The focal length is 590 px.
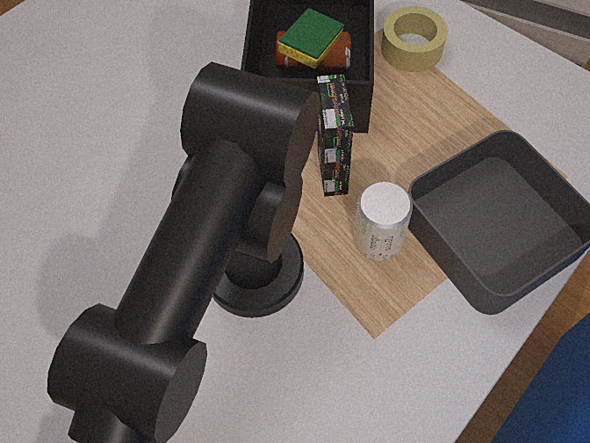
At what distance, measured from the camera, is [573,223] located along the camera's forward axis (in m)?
0.869

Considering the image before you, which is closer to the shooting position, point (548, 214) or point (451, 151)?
point (548, 214)

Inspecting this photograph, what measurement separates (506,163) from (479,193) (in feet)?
0.245

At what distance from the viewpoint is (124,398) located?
0.565 m

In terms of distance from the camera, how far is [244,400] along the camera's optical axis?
0.783 meters

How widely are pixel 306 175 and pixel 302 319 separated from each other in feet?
0.782

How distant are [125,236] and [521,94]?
2.285 ft

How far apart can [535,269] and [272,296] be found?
15.09 inches

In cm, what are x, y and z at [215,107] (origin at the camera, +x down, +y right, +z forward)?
(-11.5, -8.0, 60.7)

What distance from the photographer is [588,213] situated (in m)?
0.828

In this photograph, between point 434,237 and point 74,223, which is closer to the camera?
point 434,237

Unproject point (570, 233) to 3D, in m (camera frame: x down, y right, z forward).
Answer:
(0.018, 0.414, 0.875)

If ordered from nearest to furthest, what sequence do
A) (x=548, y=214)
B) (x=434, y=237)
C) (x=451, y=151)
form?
(x=434, y=237)
(x=548, y=214)
(x=451, y=151)

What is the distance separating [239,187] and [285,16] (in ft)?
2.004

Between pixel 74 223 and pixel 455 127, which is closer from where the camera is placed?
pixel 74 223

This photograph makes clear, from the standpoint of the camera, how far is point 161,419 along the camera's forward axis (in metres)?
0.575

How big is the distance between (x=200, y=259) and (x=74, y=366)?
15.5cm

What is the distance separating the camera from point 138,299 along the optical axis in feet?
1.950

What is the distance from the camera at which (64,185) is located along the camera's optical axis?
0.954 meters

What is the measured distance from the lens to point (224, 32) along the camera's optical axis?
3.612 ft

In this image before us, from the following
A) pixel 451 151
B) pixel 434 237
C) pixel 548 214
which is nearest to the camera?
pixel 434 237

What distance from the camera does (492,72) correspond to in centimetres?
103.6

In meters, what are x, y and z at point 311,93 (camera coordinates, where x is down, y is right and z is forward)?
(-0.132, 0.017, 0.614)
